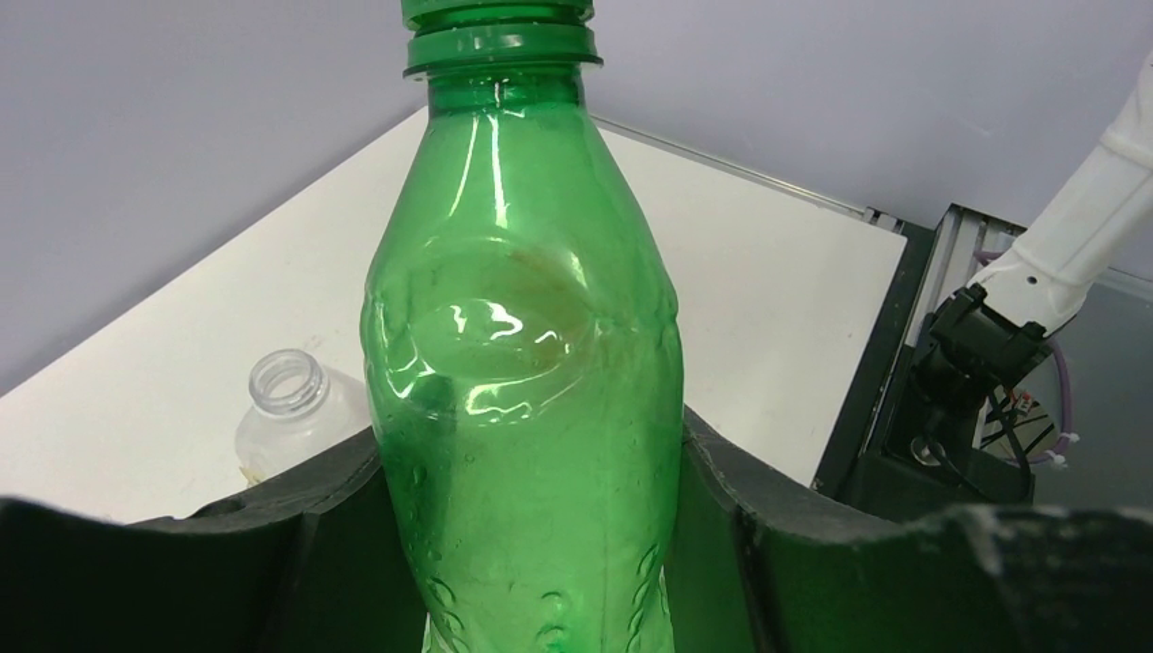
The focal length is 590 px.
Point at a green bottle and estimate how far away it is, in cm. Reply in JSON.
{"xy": [522, 339], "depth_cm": 8.4}
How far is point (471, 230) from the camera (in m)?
0.083
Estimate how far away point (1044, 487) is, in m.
0.521
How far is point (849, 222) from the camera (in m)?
0.740
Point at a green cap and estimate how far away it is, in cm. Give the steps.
Location: (469, 30)
Endpoints: (414, 37), (587, 27)
Span in the image = √((587 - 414)² + (37 - 27)²) = 173 px
Physical span ≈ 2.5 cm
Depth = focal length · physical span / span in the image = 590 · 2.5 / 173 = 8.5 cm
